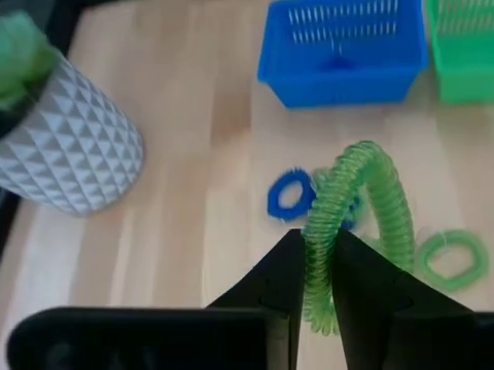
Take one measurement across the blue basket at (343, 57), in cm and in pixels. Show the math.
Physical span ≈ 15.2 cm
Edges: (261, 53), (425, 53)
Apparent span = 425 - 261 = 164 px
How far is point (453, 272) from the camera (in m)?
0.262
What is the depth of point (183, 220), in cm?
33.4
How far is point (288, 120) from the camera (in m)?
0.359
